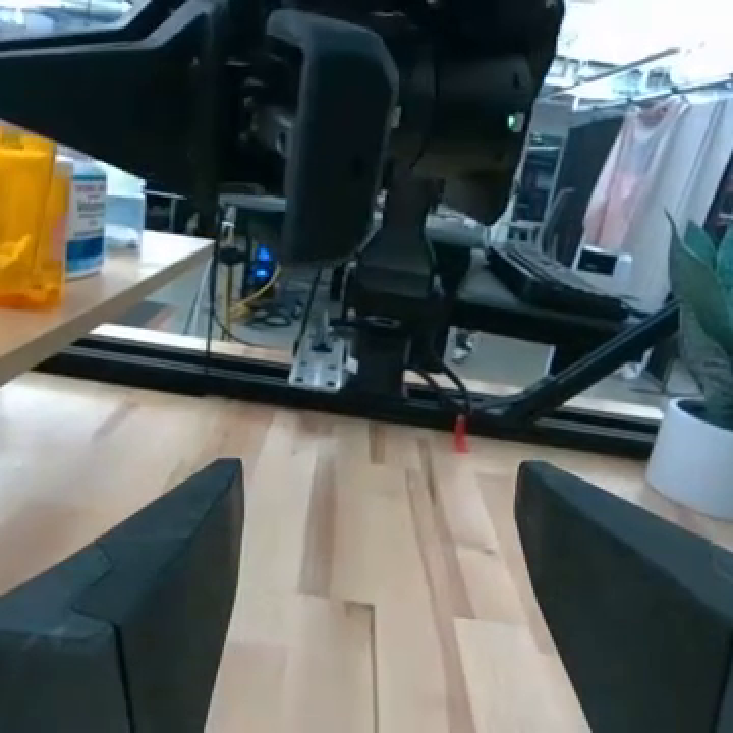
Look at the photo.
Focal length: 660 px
How far does the hand need to go straight ahead to be even with the bottle @ column 17, row 216? 19.9 cm
Vertically, in the gripper's view, how far is the bottle @ column 17, row 216 from the jaws' center line? up by 2.1 cm
Figure out whether the bottle @ column 17, row 216 lies left or right of the hand. left
